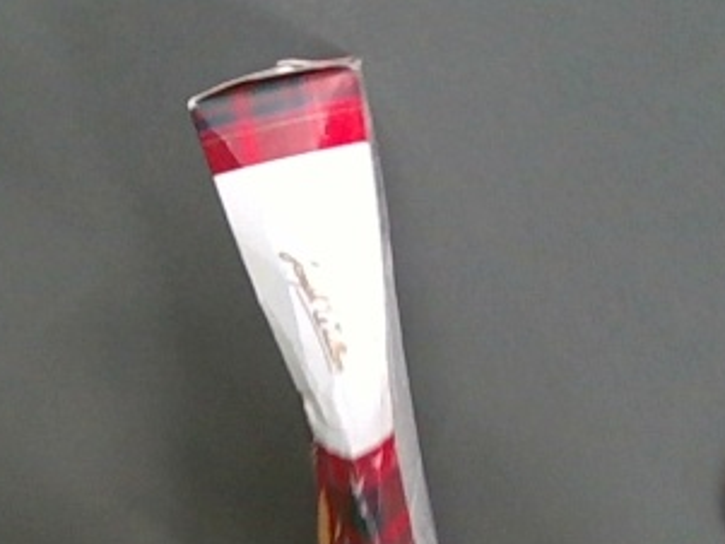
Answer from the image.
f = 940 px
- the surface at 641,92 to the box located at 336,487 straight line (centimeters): 17
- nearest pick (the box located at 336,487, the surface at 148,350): box located at 336,487
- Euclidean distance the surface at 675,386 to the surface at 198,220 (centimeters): 18
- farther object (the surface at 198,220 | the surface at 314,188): surface at 198,220
